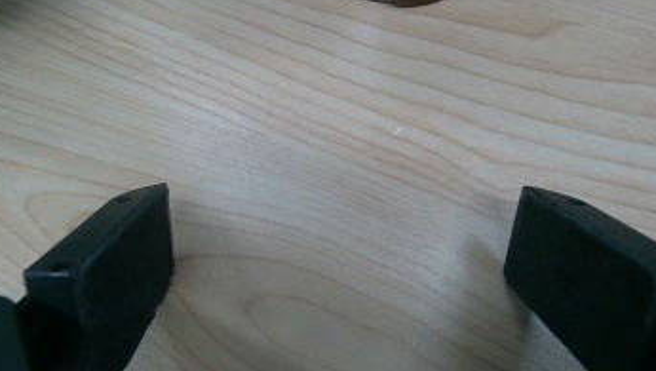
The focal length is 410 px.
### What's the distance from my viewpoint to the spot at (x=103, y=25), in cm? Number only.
13.6

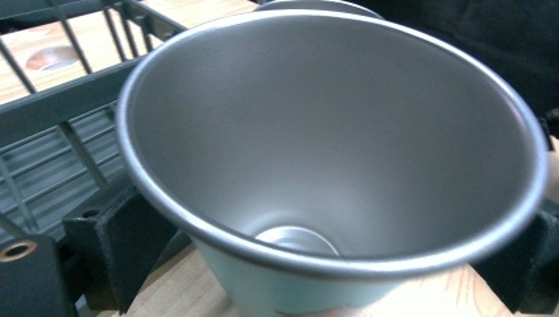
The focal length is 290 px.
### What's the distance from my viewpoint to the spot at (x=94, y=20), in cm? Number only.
34.5

